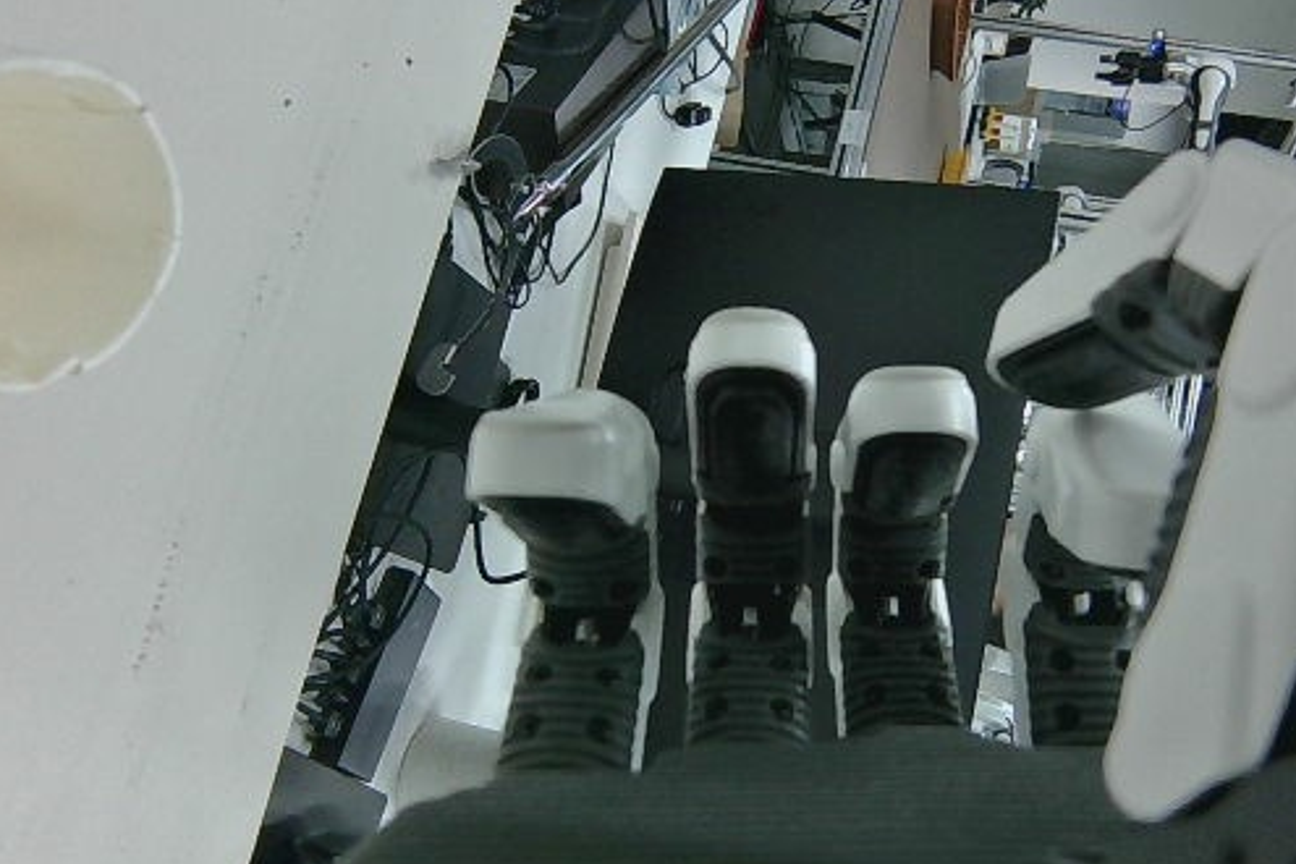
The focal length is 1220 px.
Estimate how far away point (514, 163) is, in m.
0.743
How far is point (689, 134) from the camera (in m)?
1.356
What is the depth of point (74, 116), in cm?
28.8
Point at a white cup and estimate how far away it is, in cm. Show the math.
Position in the image: (56, 205)
Edge pixels: (56, 61), (56, 378)
Size in pixels = 378 − 61 = 317 px
True size ≈ 7.1 cm
Depth = focal length × true size ÷ size in pixels = 1220 × 7.1 ÷ 317 = 27.3 cm
